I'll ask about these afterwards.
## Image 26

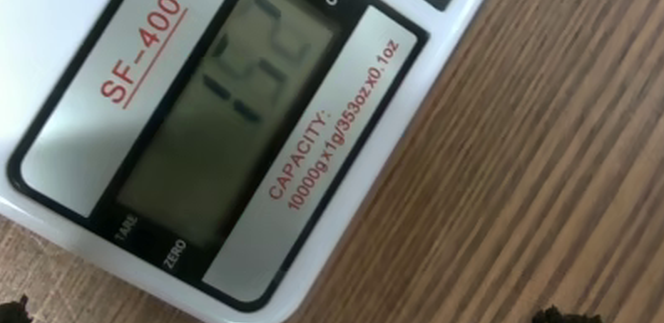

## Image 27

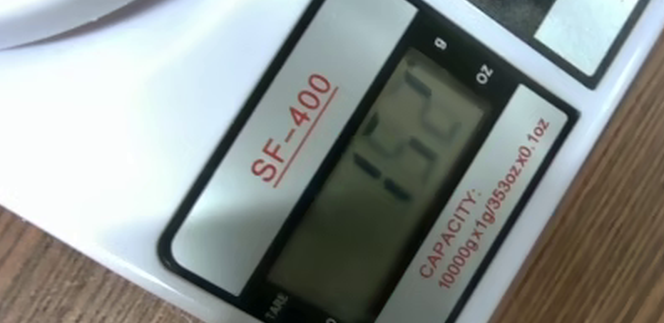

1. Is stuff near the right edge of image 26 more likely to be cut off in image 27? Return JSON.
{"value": "yes"}
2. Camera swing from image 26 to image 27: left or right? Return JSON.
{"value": "left"}
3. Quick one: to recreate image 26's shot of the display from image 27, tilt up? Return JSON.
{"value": "no"}
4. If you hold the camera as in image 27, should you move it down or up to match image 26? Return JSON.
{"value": "down"}
